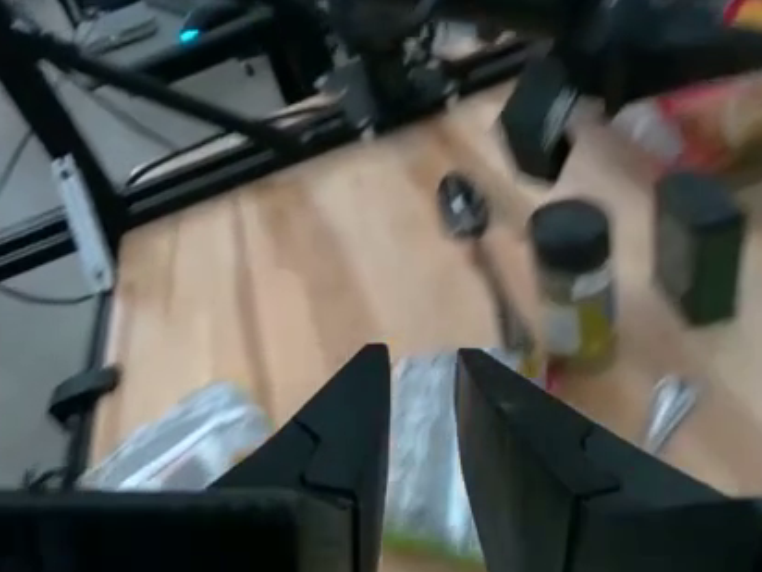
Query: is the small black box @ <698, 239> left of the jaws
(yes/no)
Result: No
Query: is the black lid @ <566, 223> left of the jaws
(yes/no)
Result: No
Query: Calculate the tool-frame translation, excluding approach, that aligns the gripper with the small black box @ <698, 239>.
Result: 0.171 m right / 0.045 m down
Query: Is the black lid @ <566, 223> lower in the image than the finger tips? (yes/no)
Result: No
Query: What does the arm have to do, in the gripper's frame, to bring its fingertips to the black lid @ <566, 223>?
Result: 0.095 m right / 0.035 m down / 0.216 m forward
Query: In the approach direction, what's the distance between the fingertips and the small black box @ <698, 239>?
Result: 0.221 m
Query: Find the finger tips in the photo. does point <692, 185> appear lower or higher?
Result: Higher
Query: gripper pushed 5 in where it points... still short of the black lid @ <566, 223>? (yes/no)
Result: Yes
